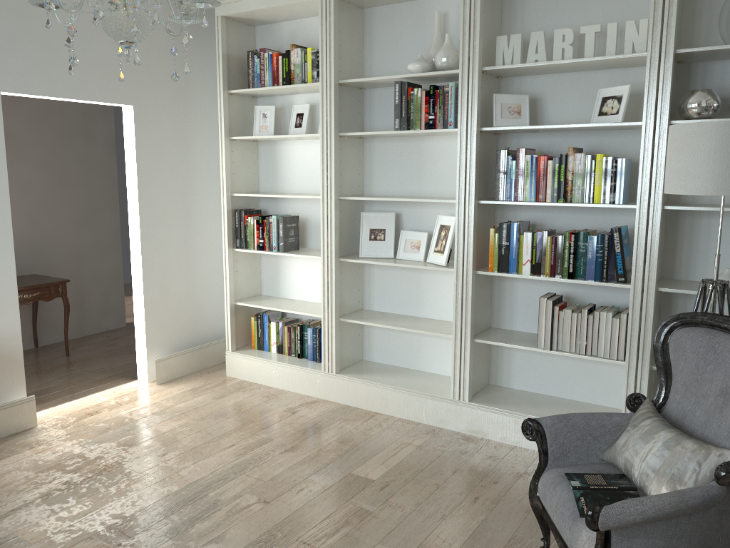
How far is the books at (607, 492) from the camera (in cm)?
225.4
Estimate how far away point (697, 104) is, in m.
2.959
